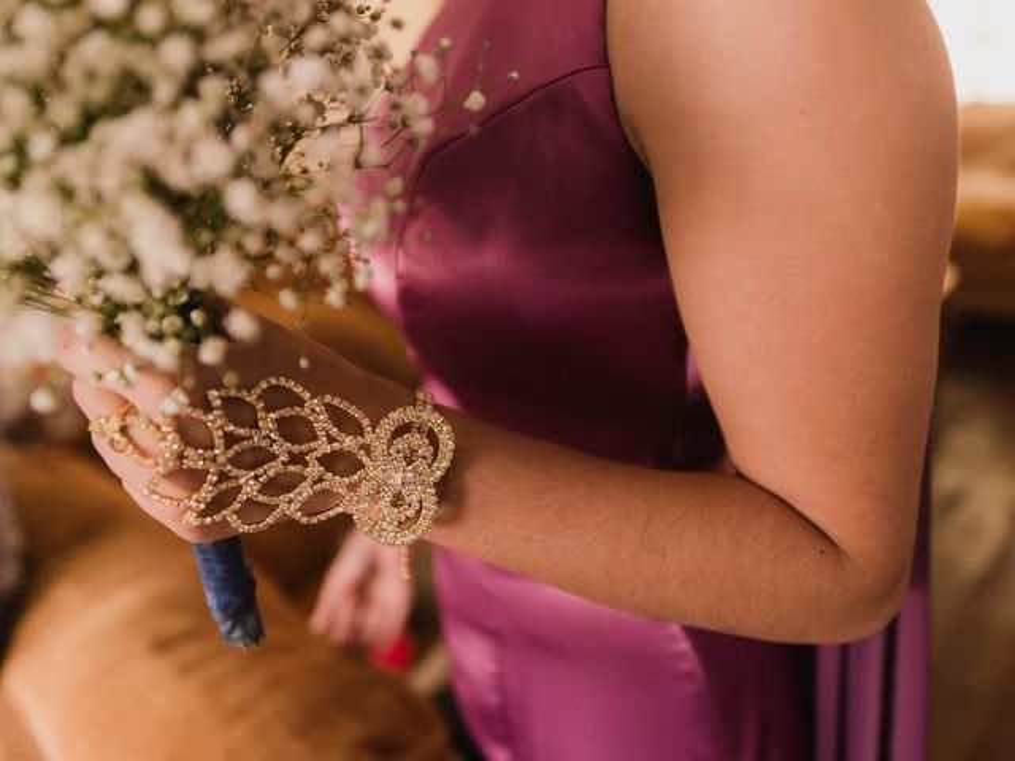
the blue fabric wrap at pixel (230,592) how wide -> about 2.4 centimetres
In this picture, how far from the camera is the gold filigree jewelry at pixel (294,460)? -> about 58.5 centimetres
